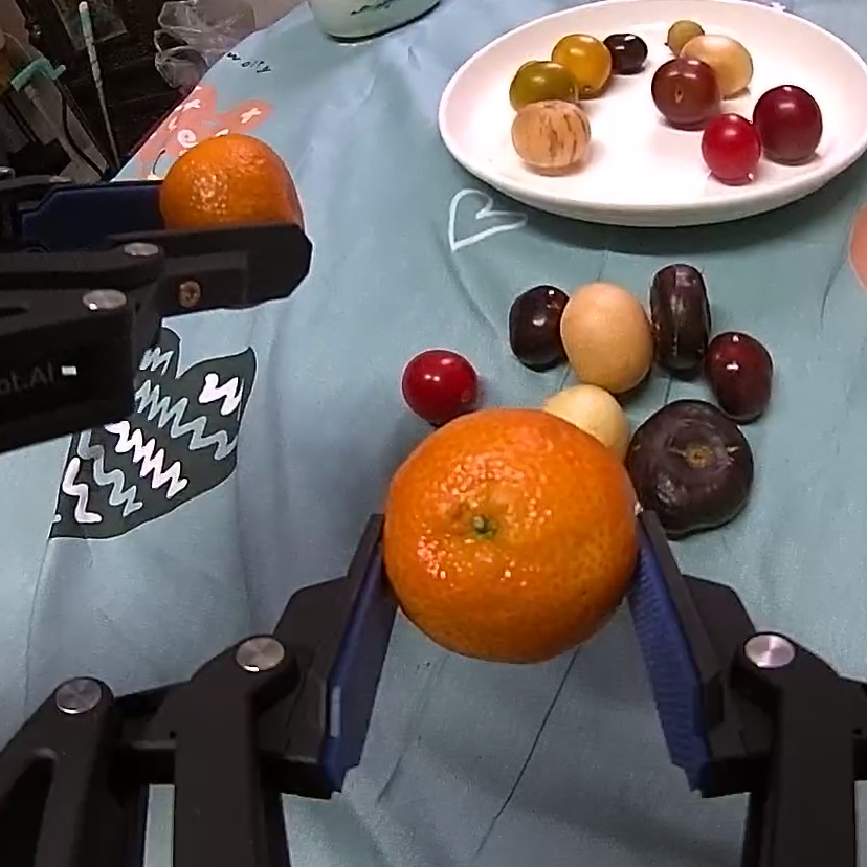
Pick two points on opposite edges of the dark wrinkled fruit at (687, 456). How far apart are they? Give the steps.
True size ≈ 4.7 cm
Opposite edges: (669, 403), (713, 528)
Apparent size = √((713 − 669)² + (528 − 403)²) = 133 px
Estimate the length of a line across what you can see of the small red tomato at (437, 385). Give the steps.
True size ≈ 3.0 cm
Opposite edges: (407, 402), (472, 366)
Apparent size = √((472 − 407)² + (402 − 366)²) = 74 px
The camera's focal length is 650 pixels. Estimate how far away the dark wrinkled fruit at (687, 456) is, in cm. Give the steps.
Depth = focal length × true size ÷ apparent size = 650 × 4.7 ÷ 133 = 23.0 cm
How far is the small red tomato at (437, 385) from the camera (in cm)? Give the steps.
Depth = focal length × true size ÷ apparent size = 650 × 3.0 ÷ 74 = 26.4 cm
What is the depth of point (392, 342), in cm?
29.8
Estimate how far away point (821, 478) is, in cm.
21.7
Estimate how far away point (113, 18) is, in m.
1.244
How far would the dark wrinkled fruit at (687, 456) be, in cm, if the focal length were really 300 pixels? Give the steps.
Depth = focal length × true size ÷ apparent size = 300 × 4.7 ÷ 133 = 10.6 cm
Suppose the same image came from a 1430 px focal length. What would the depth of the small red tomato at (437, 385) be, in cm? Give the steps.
Depth = focal length × true size ÷ apparent size = 1430 × 3.0 ÷ 74 = 58.0 cm
